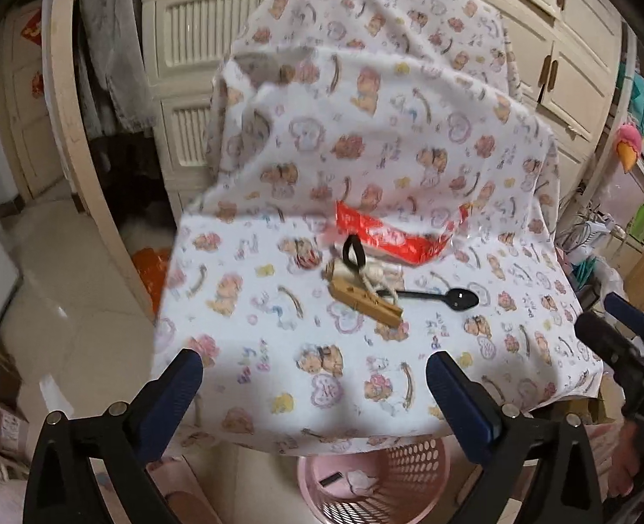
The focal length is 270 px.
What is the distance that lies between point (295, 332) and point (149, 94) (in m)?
0.521

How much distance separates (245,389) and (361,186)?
0.229 metres

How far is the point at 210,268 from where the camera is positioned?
0.827ft

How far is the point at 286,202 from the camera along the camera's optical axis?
29.4cm

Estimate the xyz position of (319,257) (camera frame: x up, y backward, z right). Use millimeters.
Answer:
(5, -281, -2)

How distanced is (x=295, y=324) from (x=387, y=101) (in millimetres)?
224

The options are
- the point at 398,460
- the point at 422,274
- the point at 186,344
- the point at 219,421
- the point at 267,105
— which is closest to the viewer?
the point at 219,421

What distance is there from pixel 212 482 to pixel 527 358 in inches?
23.84

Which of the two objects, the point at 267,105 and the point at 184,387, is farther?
the point at 267,105

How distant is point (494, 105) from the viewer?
21.6 centimetres

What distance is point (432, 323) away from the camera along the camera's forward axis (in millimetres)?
237

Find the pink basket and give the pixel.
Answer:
[418,507]

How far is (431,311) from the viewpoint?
9.73 inches

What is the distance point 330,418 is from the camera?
169mm

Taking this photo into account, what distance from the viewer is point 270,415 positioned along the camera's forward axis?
16.5cm

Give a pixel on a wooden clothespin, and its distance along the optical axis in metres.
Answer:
(366,300), 0.232 metres

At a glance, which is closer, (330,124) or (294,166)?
(330,124)

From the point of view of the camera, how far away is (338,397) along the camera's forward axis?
0.593 ft

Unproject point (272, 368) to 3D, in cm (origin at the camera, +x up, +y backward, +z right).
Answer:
(-8.2, -19.1, -3.7)
